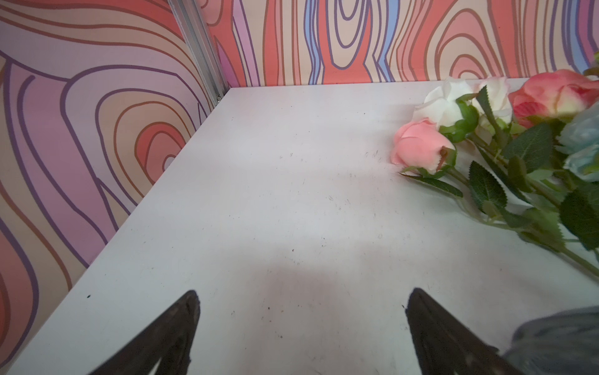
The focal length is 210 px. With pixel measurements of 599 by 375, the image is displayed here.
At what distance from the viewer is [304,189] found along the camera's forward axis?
23.4 centimetres

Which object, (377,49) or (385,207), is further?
(377,49)

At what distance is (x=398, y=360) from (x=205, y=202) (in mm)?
221

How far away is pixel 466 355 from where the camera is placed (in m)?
0.063

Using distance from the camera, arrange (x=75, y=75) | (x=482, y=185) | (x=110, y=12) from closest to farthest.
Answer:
(x=482, y=185) < (x=75, y=75) < (x=110, y=12)

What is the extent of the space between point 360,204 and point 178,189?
0.719 feet

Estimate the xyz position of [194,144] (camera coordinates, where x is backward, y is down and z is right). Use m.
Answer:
(-0.318, -0.056, -0.163)

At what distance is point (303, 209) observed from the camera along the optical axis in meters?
0.217

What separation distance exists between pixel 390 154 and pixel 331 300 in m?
0.162

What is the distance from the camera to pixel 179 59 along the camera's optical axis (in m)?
0.376

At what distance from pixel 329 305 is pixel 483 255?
0.128m

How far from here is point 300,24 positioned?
1.203 ft

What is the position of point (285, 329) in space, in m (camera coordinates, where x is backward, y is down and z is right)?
(-0.152, 0.099, -0.012)

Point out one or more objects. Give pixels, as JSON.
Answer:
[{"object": "pink vase", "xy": [557, 337]}]

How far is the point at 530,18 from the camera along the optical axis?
1.002 ft

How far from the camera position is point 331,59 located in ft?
1.292

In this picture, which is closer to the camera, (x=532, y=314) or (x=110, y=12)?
(x=532, y=314)

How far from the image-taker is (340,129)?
0.296 m
